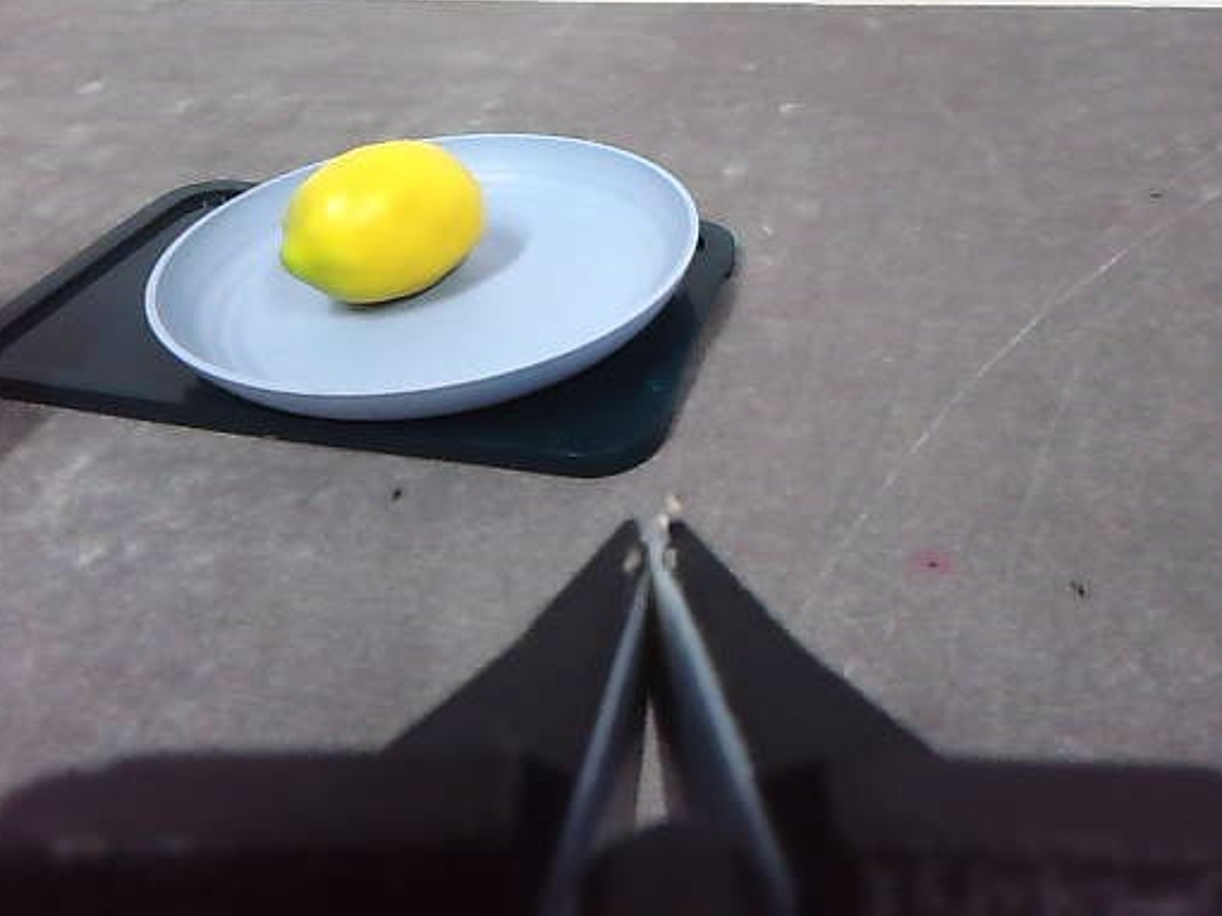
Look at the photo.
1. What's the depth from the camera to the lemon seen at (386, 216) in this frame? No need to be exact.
Depth: 15 inches.
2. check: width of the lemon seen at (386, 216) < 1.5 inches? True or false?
false
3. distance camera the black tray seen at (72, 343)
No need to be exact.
Roughly 16 inches from the viewpoint.
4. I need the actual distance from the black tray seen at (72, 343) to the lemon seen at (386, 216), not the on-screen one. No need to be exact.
About 5 inches.
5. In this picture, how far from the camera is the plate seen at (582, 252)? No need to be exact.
The camera is 17 inches from the plate seen at (582, 252).
